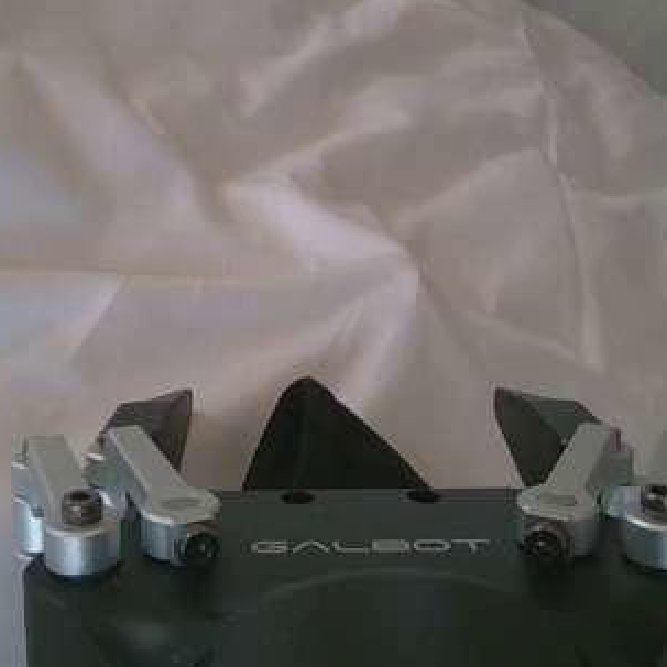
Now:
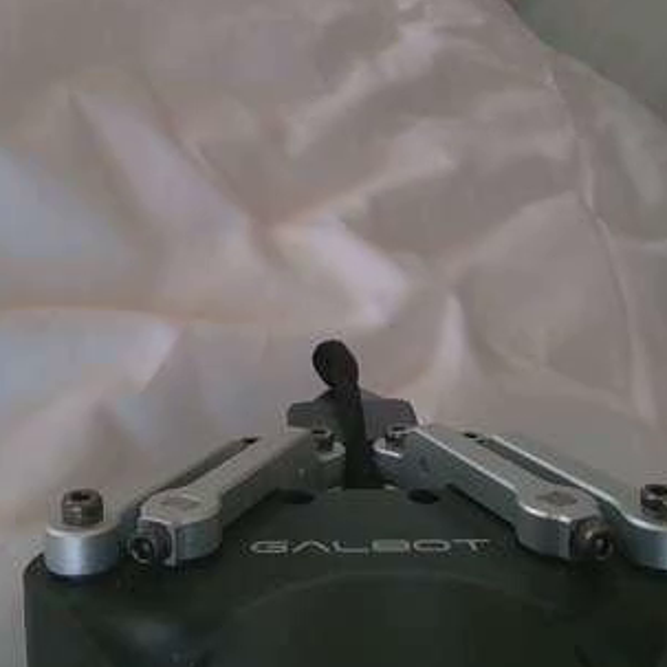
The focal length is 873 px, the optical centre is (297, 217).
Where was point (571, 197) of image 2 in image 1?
[533, 152]
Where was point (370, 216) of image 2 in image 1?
[323, 173]
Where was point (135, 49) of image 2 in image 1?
[87, 10]
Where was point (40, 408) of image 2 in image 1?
out of view
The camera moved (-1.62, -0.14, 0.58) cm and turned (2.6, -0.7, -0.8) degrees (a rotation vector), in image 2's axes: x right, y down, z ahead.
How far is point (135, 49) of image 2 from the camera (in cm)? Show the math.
Same point in image 1: (87, 10)
Lens distortion: small
Without the rotation = (87, 10) rotated by (-2.6, 0.7, 0.8) degrees = (103, 49)
Parallax in x = 103 - 135 = -32 px
Pixels from centre = 103 - 297 = -194 px
Depth = (focal length × move right - pixels from centre × move ahead) / parallax = (873 × (-1.62) - (-194) × 0.58) / (-32) = (-1414.26 - (-112.52)) / (-32) = -1301.74 / (-32) = 40.7 cm
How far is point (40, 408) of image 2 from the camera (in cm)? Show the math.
Same point in image 1: out of view, so can't triangulate
Depth ≈ 20.8 cm
